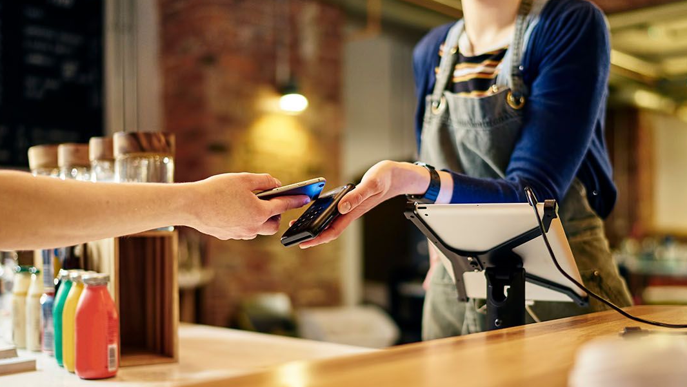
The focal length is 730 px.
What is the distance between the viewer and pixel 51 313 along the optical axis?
159cm

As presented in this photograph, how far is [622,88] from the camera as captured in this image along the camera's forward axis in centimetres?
847

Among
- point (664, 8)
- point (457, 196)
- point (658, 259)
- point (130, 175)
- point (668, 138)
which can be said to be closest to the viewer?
point (457, 196)

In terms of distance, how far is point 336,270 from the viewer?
540 centimetres

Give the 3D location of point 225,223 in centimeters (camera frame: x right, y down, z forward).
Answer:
(-19, 5, 120)

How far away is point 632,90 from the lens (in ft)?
27.9

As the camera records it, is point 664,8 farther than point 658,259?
No

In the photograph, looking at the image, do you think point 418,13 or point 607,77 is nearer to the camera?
point 607,77

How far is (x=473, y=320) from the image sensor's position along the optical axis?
4.80 ft

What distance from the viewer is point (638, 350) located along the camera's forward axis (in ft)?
1.66

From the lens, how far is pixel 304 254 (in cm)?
523

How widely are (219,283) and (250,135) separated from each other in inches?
39.3

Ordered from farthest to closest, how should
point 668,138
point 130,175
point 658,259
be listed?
1. point 668,138
2. point 658,259
3. point 130,175

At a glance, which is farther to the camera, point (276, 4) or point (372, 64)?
point (372, 64)

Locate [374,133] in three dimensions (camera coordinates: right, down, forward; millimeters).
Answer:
(270, -521, 6353)

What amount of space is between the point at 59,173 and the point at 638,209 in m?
8.89

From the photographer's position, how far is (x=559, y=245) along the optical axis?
1088 millimetres

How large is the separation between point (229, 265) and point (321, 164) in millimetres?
1033

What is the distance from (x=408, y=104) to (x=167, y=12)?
2.50 metres

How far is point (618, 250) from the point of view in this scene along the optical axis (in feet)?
27.5

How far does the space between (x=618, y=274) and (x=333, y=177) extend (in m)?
3.88

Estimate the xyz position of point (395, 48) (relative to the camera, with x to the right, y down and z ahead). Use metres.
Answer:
(0.47, -1.30, 6.59)

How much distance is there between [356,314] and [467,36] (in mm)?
3599
